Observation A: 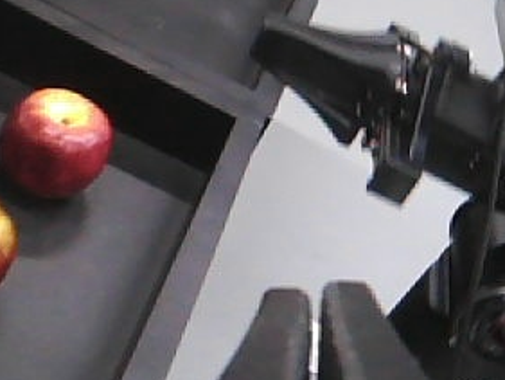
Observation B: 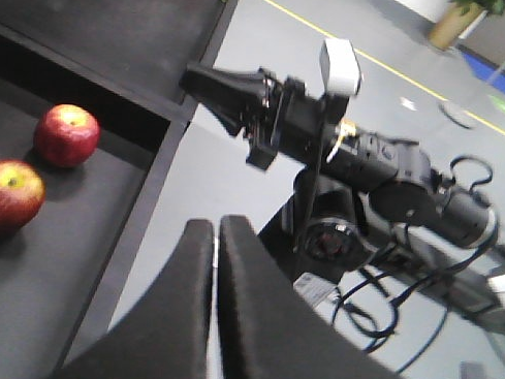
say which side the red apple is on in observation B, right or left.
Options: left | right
left
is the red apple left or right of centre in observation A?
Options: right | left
left
